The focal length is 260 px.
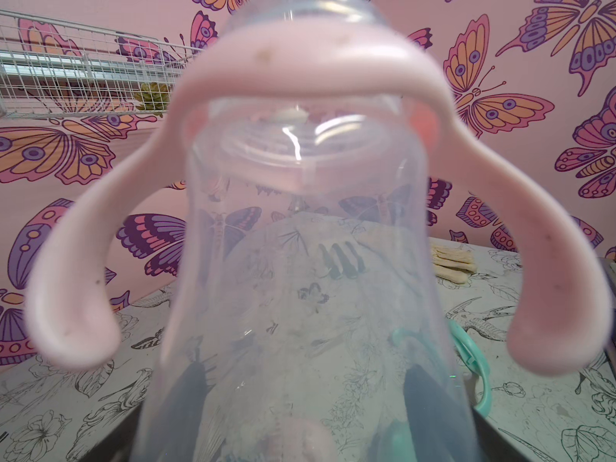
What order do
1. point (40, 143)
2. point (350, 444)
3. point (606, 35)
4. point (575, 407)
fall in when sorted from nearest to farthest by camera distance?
point (350, 444) → point (575, 407) → point (40, 143) → point (606, 35)

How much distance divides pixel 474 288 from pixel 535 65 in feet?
1.398

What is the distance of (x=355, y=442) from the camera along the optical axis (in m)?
0.068

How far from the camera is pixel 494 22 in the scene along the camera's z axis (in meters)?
0.516

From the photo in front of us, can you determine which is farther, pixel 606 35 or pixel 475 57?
pixel 475 57

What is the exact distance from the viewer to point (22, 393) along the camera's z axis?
34.9cm

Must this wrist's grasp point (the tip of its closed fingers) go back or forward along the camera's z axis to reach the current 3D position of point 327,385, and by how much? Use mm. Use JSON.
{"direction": "forward", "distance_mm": 20}

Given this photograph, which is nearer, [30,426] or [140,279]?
[30,426]

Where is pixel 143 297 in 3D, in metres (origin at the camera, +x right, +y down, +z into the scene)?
(-0.358, 0.133, 0.563)

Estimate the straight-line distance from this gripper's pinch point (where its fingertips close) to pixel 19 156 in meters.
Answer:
0.550

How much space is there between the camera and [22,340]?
41.7cm

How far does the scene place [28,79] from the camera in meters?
0.366

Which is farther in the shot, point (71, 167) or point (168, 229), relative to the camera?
point (168, 229)

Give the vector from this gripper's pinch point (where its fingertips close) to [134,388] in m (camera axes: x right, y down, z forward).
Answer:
(-0.229, 0.147, 0.251)

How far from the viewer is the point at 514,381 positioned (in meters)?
0.323

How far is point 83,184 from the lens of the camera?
456mm

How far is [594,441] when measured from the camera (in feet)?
0.867

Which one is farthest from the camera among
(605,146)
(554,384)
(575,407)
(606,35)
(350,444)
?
(605,146)

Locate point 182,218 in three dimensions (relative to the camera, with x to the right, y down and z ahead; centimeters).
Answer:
(-29.9, -2.9, 61.6)

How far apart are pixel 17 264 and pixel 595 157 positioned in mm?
1033

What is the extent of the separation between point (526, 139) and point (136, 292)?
888mm

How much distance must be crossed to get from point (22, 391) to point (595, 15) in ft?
3.389

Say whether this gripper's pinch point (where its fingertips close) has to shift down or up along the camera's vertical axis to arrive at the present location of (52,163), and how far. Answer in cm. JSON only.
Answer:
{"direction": "up", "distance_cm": 15.3}

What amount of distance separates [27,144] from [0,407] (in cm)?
34.5

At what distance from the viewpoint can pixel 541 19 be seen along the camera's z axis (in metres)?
0.476

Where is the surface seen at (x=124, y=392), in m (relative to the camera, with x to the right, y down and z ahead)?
(-0.240, 0.198, 0.342)

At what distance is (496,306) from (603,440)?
0.199m
